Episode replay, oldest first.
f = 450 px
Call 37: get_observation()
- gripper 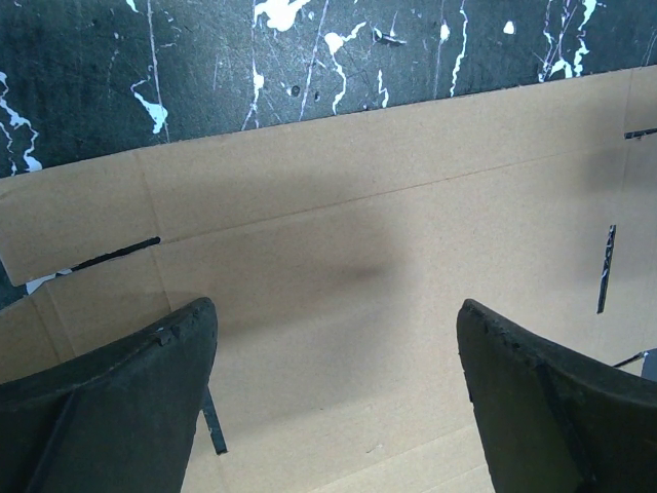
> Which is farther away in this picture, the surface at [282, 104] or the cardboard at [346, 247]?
I'd go with the cardboard at [346, 247].
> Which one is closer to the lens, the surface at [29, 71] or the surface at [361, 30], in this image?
The surface at [29, 71] sits closer.
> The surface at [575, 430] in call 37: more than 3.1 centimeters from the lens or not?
yes
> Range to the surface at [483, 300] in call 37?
I'd estimate 19.4 centimeters.
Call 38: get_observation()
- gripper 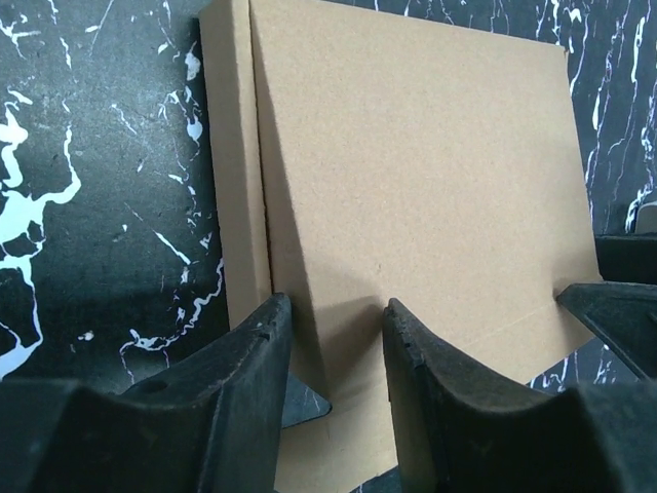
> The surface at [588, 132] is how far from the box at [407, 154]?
My estimate is 25.0 centimeters.
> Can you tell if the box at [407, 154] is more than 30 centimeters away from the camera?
no
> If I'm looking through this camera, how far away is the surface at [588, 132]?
33.7 centimeters, roughly.
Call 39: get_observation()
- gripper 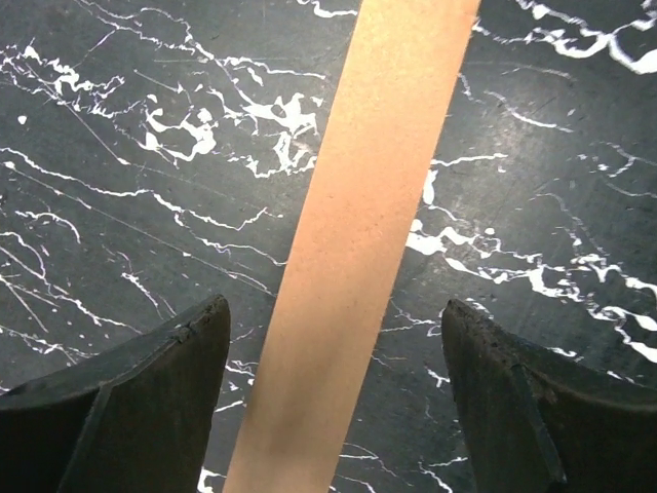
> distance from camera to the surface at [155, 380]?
Somewhere near 9.0 centimeters.
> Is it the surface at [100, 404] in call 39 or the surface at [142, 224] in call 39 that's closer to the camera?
I'd say the surface at [100, 404] in call 39.
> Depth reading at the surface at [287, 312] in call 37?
The depth is 16.3 centimeters.
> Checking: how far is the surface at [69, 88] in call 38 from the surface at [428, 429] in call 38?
Looks like 14.4 centimeters.
